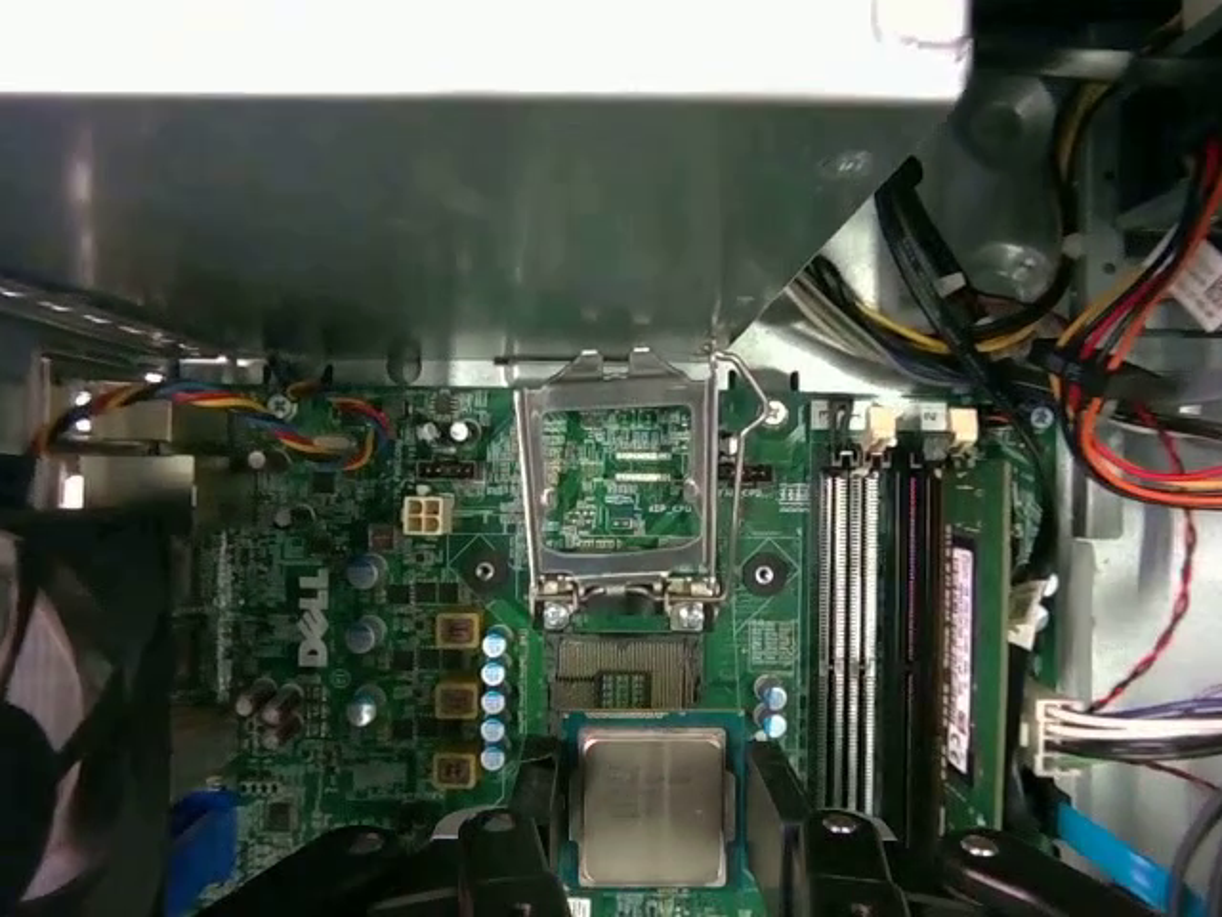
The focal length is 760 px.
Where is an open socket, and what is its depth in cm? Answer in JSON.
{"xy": [615, 673], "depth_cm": 20.2}
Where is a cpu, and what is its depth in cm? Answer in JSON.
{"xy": [653, 809], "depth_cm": 15.2}
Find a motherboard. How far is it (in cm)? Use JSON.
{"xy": [346, 554], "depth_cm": 20.4}
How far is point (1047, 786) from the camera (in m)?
0.186
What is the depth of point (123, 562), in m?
0.141
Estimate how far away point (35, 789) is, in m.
0.118
